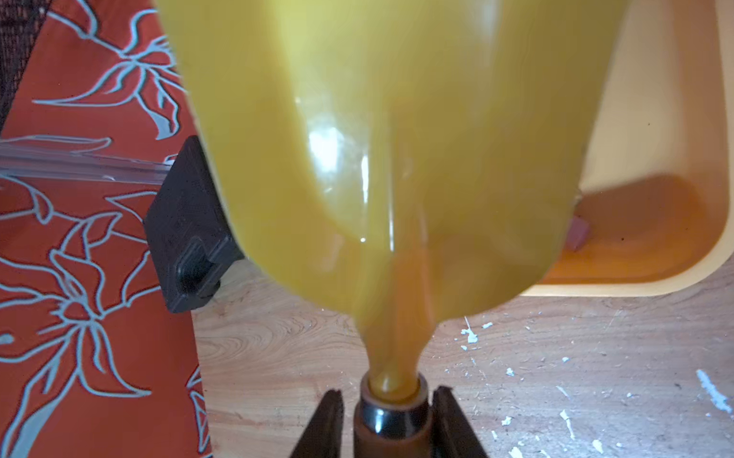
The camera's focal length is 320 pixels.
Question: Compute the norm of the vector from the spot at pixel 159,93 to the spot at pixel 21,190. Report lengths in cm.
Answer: 29.6 cm

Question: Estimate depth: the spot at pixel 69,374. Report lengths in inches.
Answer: 21.8 in

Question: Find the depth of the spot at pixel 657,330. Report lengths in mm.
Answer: 230 mm

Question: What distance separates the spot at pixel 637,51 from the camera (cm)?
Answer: 22.8 cm

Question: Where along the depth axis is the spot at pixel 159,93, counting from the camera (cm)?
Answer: 50.5 cm

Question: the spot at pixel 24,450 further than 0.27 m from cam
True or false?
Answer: true

